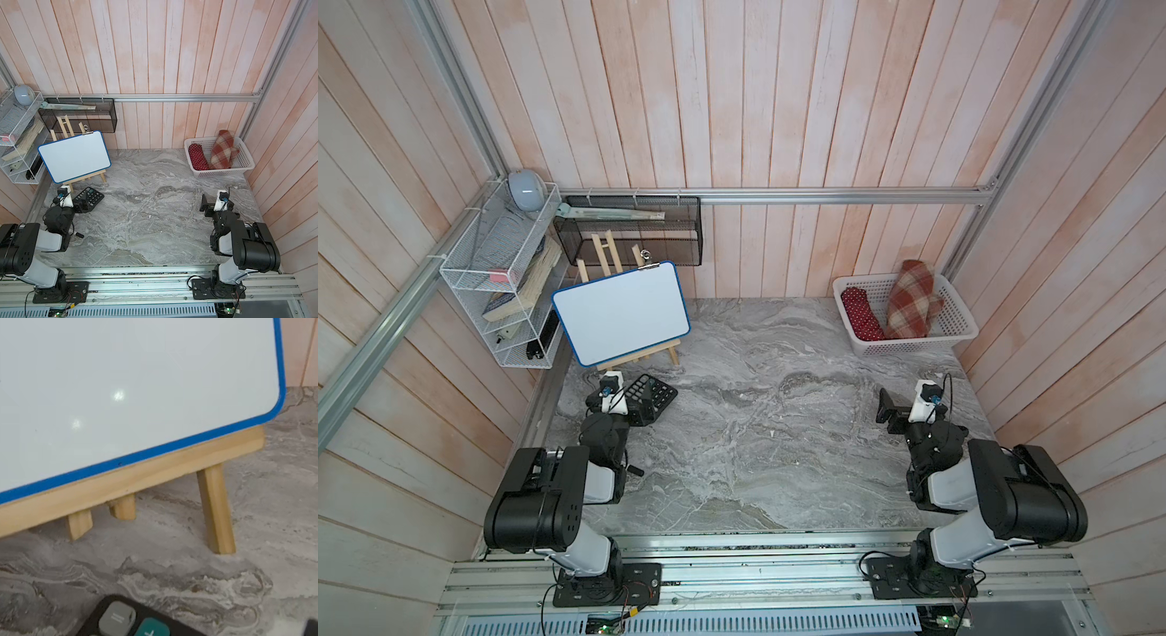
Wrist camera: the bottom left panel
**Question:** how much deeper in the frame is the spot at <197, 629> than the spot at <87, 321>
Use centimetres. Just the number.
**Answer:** 4.4

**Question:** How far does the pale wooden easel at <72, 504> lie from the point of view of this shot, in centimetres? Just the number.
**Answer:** 20.2

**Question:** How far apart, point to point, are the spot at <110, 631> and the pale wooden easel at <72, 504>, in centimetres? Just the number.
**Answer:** 6.9

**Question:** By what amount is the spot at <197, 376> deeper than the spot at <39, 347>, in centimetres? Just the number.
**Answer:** 4.9

